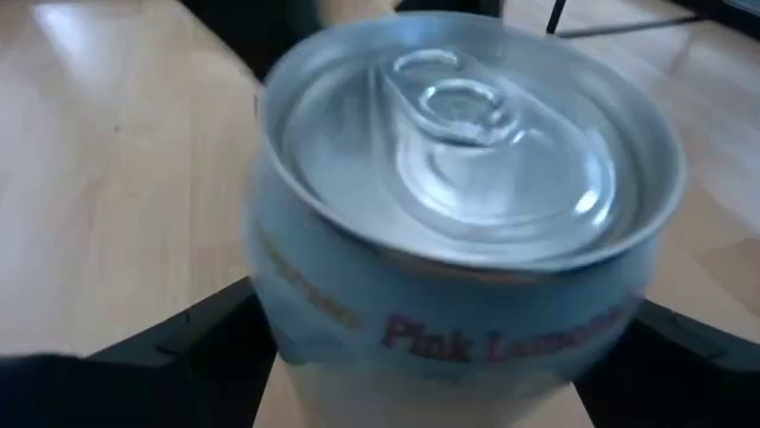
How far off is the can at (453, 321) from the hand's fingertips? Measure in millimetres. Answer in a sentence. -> The gap from the gripper tips to the can at (453, 321) is around 51 mm.
